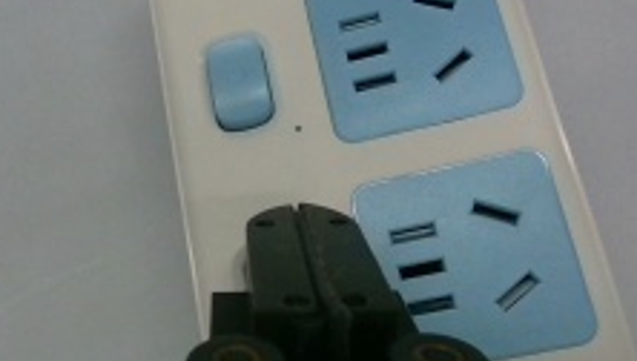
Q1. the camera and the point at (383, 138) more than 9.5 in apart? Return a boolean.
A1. false

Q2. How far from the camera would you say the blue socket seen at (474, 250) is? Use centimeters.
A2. 11 cm

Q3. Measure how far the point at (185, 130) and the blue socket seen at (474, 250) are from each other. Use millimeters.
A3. 58 mm

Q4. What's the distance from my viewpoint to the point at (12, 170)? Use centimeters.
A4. 15 cm

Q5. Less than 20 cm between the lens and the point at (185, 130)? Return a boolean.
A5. true

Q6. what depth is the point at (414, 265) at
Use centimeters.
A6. 11 cm

